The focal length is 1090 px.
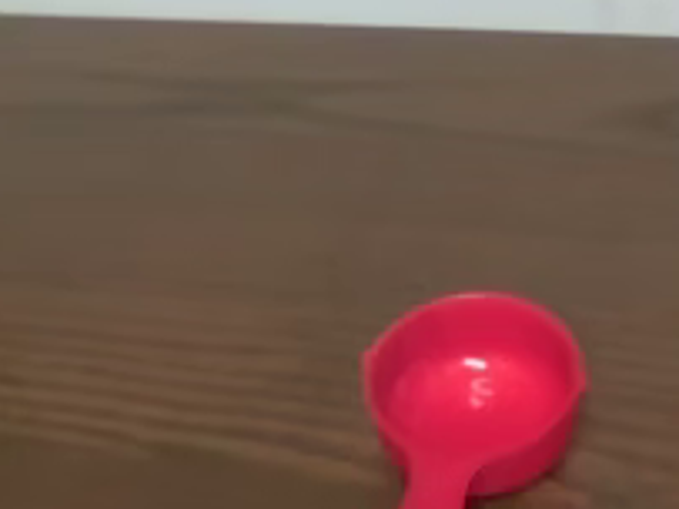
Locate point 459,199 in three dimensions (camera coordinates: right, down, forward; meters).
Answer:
(0.052, -0.024, 0.461)

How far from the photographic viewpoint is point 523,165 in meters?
0.48

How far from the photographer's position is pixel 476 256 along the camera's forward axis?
16.77 inches

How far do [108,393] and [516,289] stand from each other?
0.15m

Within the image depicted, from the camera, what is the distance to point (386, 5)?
0.63m

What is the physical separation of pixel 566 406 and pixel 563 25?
0.35 meters

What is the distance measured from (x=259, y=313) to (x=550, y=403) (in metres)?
0.13

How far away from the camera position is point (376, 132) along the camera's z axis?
1.702ft

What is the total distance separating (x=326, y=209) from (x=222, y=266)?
0.06 metres

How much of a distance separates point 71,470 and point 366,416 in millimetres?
93

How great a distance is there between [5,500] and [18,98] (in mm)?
300

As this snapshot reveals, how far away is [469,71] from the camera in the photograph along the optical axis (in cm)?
56.7

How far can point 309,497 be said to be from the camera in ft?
1.08

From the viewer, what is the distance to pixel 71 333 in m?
0.41

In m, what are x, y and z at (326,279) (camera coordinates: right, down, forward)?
(-0.004, 0.009, 0.424)

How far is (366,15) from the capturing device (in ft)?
2.08

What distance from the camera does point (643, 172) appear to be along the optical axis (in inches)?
18.25

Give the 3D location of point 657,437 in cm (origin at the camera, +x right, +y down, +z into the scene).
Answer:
(9.9, 5.7, 33.2)
